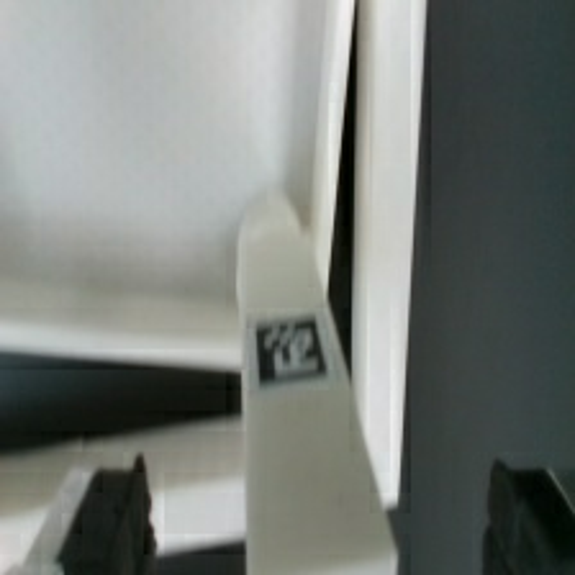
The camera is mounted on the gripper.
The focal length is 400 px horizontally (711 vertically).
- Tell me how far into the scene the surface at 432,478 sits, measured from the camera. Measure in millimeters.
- Depth: 260 mm.
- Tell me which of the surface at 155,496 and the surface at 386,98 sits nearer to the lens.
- The surface at 386,98 is nearer.
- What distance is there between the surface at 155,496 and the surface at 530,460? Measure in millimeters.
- Around 232 mm.
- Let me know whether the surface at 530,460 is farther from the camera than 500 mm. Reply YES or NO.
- NO
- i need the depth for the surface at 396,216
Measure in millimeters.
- The depth is 184 mm.
